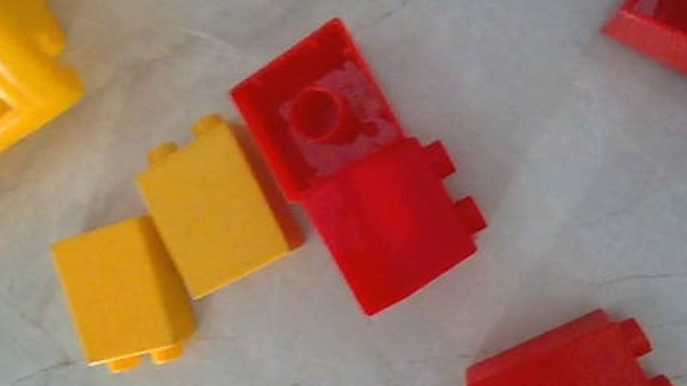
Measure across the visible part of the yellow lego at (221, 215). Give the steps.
True span ≈ 3.8 cm
Edge pixels: (185, 146), (250, 271)
Span in pixels = √((250 - 185)² + (271 - 146)²) = 141 px
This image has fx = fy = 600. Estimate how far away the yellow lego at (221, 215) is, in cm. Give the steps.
Depth = focal length × true span / span in pixels = 600 × 3.8 / 141 = 16.2 cm
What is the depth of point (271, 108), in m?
0.147
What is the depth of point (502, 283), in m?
0.157
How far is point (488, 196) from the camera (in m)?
0.155
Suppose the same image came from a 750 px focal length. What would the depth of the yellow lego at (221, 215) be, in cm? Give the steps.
Depth = focal length × true span / span in pixels = 750 × 3.8 / 141 = 20.2 cm
